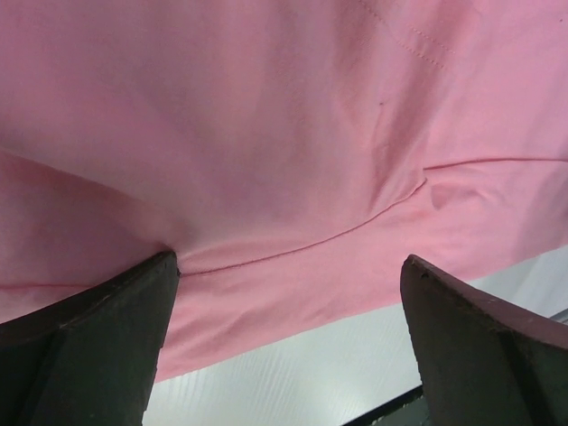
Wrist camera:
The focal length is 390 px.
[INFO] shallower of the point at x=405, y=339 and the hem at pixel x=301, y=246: hem at pixel x=301, y=246
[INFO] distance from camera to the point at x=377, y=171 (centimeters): 18.6
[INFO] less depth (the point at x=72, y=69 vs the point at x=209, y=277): point at x=72, y=69
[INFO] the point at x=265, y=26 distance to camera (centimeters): 12.3
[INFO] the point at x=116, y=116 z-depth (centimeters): 11.4
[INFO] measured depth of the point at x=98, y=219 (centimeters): 13.0
